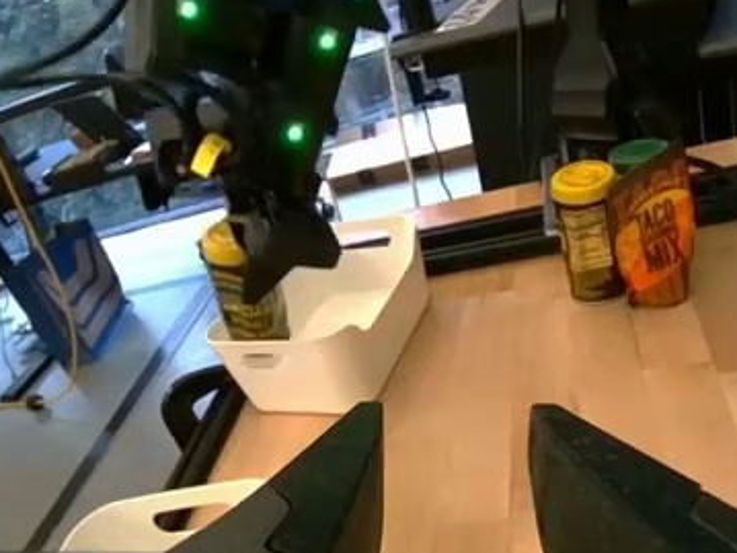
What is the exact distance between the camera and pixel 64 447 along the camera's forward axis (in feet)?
7.382

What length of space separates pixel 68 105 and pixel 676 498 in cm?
251.7

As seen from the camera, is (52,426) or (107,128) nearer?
(107,128)

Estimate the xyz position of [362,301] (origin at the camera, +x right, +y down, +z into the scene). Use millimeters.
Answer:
(-6, 26, 670)

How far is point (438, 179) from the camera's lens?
9.972 feet

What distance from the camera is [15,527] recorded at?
1952mm

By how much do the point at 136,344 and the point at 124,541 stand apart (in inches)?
97.82

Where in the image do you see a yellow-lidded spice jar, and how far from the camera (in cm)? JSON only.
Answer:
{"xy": [251, 319], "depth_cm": 51.3}

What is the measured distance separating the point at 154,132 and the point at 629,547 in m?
0.394

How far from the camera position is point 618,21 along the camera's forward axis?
1.772ft

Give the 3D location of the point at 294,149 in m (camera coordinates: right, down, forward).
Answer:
(-0.046, -0.079, 0.421)

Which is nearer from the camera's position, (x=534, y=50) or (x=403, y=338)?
(x=403, y=338)

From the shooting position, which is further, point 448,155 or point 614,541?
point 448,155

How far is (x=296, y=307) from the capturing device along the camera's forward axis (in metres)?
0.662

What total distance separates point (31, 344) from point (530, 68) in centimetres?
282.6

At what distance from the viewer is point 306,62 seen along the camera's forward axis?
0.398 m

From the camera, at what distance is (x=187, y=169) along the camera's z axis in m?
0.407

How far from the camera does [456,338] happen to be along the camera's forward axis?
57.3 cm
